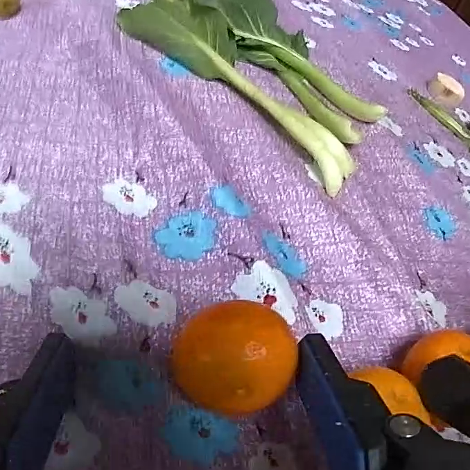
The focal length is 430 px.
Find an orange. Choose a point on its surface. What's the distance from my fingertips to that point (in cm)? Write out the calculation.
Where the fingertips would meet: at (185, 339), depth ≈ 13.1 cm
Orange: at (235, 357), depth ≈ 10.4 cm
Forward = object depth - fingertip depth = 10.4 - 13.1 = -2.7 cm
Right of the fingertips ≈ 1.3 cm
Down from the fingertips ≈ -0.2 cm
Distance = √(forward² + right² + down²) = √((-2.7)² + 1.3² + (-0.2)²) = 3.0 cm
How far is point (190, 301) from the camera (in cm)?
14.1
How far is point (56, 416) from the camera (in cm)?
9.7
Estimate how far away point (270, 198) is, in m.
0.176
